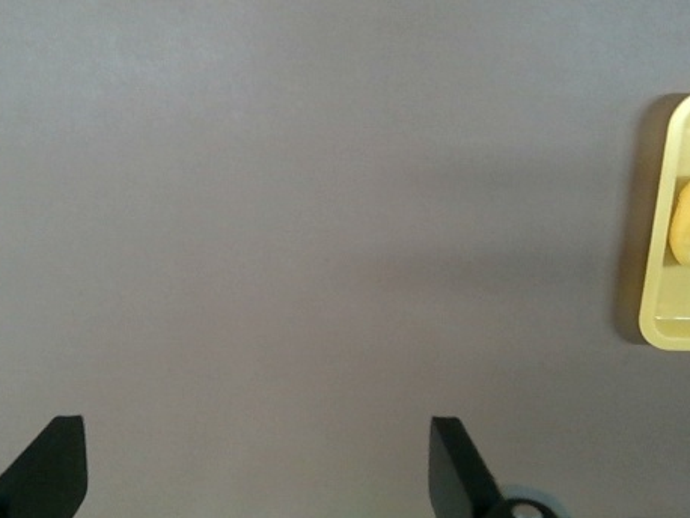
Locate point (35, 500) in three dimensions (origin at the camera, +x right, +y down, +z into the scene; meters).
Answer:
(-0.065, 0.051, 0.119)

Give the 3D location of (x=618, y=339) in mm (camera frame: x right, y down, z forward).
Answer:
(289, 85, 649)

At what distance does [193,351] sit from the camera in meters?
0.636

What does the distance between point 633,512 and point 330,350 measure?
39.8 centimetres

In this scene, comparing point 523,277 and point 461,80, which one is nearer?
point 461,80

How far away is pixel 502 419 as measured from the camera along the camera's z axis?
26.32 inches

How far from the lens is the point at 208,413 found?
2.152 feet

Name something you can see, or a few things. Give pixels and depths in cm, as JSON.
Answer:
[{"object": "tray", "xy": [660, 319], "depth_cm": 64.3}]

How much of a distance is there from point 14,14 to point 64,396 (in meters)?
0.413

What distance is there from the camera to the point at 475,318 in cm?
63.6

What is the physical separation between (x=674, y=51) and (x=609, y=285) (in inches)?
9.29

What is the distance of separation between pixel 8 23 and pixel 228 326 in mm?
378

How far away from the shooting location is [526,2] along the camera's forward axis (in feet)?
1.814

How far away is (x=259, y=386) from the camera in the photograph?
0.649 meters

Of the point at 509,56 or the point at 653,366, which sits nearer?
the point at 509,56

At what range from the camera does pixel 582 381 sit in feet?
2.165

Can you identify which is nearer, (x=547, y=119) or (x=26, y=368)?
(x=547, y=119)

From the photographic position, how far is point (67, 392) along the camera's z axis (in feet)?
2.115
